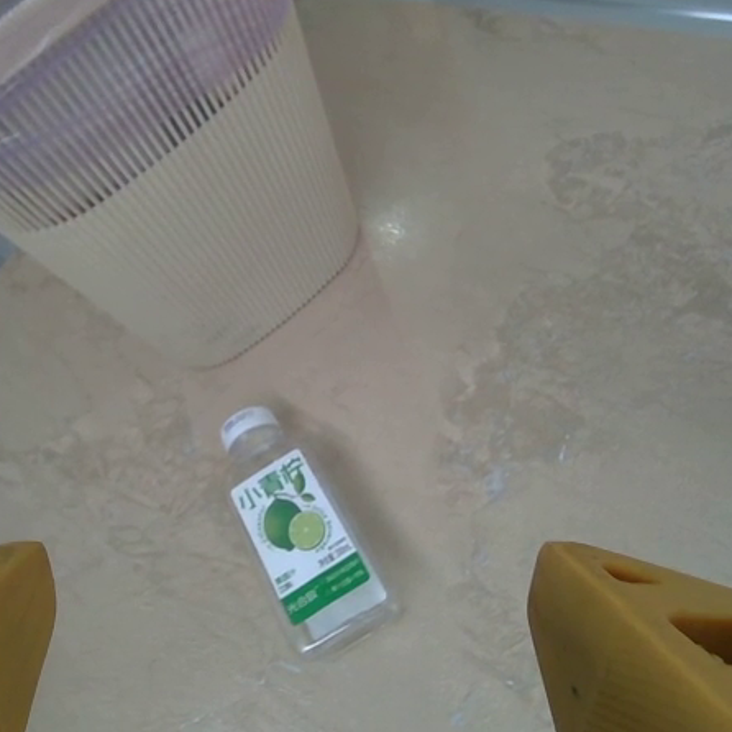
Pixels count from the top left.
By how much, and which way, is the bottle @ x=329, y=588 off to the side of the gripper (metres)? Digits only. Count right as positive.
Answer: 0.021
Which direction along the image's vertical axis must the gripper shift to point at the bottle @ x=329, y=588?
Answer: down
